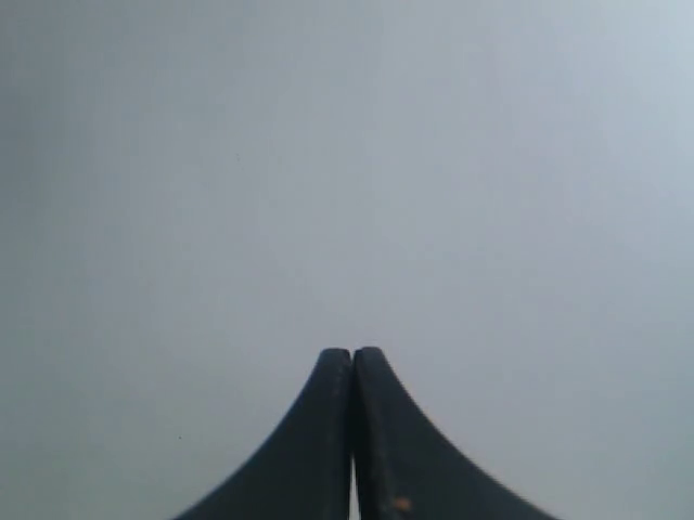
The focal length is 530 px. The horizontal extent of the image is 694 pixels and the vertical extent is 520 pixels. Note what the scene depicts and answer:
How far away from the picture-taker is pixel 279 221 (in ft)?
2.199

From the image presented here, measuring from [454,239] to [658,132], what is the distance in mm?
271

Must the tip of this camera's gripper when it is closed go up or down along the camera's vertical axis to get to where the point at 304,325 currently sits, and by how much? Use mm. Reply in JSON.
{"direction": "down", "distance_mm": 76}

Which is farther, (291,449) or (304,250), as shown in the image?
(304,250)

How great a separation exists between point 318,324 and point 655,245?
1.375ft

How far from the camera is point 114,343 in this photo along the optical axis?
0.686 metres

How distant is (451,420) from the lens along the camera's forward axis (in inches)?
26.12

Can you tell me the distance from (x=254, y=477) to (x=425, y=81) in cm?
63.2

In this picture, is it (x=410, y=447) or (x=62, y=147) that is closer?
(x=410, y=447)

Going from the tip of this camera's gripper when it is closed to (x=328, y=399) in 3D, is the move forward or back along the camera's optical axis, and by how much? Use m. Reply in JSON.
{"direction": "back", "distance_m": 0.028}

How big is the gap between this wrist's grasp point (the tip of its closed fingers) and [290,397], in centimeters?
58.5

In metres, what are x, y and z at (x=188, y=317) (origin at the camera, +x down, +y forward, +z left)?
(0.101, 0.684, 0.200)

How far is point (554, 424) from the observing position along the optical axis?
0.660m

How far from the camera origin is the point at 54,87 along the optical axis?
667 millimetres

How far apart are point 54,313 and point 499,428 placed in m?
0.577

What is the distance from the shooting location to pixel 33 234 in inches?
27.14

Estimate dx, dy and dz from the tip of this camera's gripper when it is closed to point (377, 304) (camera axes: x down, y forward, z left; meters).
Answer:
(0.048, 0.545, -0.040)

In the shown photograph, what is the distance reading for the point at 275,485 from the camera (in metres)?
0.068

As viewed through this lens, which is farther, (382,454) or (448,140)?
(448,140)

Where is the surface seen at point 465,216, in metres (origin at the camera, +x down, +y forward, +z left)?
(-0.028, 0.655, -0.148)

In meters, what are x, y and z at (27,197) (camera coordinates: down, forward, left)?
(-0.053, 0.688, 0.404)

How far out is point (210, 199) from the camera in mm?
674

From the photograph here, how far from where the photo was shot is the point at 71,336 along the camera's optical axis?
0.687 m

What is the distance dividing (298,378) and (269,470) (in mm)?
623

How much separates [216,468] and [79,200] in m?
0.382
